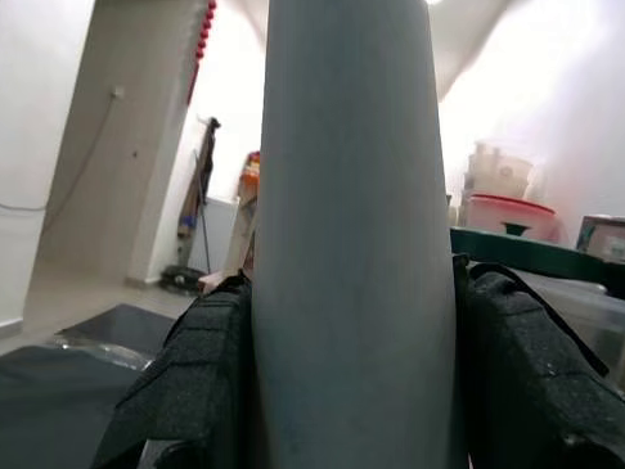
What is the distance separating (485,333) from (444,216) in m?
0.020

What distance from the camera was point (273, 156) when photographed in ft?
0.282

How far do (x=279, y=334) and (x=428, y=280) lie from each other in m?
0.024

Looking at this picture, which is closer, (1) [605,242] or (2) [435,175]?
(2) [435,175]

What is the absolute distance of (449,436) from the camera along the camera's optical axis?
0.253 feet

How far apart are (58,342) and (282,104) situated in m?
0.717

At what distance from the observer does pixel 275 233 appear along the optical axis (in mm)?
82

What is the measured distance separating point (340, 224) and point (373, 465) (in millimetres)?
34

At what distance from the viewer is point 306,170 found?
0.265ft

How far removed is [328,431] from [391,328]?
1.7 cm

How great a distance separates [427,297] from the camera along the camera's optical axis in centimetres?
7.9

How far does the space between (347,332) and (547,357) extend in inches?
1.03

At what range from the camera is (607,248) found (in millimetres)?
1043

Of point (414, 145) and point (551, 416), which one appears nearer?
point (551, 416)

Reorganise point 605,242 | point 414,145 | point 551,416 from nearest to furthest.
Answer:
point 551,416 < point 414,145 < point 605,242

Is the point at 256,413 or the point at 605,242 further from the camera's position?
the point at 605,242

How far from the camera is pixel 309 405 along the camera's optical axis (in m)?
0.075

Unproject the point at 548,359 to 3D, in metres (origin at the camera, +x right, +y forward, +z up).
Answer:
(0.030, 0.066, -0.016)

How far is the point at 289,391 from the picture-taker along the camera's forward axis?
0.077 metres

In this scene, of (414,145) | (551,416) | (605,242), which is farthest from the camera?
(605,242)

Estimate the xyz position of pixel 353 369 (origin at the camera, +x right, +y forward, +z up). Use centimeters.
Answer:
(0.6, 7.5, -1.9)

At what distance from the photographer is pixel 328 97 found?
81 mm

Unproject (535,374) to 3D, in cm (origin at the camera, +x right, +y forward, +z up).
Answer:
(2.7, 6.4, -1.7)
